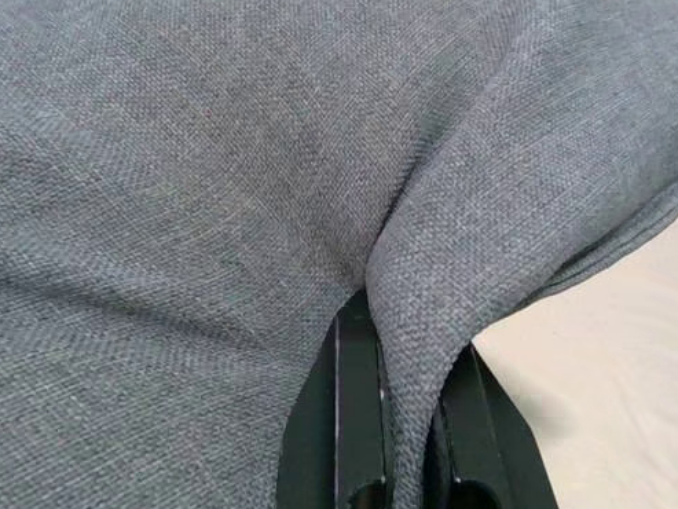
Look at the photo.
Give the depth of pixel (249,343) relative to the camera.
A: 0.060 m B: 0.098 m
B
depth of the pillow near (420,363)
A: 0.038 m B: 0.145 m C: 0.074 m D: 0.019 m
C
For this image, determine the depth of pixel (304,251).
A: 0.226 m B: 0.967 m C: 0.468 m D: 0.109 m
D
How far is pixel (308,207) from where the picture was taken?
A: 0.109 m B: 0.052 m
A
